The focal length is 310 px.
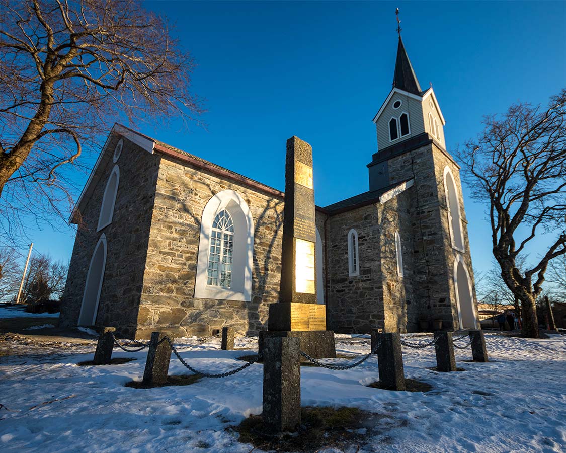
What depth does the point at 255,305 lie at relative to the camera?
10.5 metres

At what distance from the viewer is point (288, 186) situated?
6.83 m

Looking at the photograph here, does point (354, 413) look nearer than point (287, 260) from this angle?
Yes

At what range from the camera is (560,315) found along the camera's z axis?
2047cm

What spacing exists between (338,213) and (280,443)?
41.8ft

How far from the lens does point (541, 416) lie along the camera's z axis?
2.81 metres

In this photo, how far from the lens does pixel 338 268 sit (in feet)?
45.9

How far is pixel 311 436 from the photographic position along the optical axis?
7.93 ft

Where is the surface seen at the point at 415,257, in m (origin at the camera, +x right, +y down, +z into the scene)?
(6.37, 1.51, 14.69)

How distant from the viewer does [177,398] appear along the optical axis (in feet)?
10.7

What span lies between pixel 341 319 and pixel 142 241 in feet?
28.5

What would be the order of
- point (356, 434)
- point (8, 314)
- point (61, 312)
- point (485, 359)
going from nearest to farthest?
point (356, 434), point (485, 359), point (61, 312), point (8, 314)

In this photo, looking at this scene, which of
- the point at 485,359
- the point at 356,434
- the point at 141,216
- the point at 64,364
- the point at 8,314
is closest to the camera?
the point at 356,434

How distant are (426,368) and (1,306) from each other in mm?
29040

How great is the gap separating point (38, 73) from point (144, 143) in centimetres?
351

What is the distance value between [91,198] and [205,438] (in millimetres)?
15496

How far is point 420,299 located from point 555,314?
46.0 ft

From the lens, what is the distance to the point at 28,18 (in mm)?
6188

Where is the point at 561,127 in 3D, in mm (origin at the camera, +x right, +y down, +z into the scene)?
(11215, -3985, 12352)

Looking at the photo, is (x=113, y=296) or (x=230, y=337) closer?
(x=230, y=337)

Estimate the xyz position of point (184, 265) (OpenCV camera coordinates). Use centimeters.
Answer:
(-292, 116, 911)

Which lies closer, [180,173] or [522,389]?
[522,389]

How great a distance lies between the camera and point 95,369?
4672mm
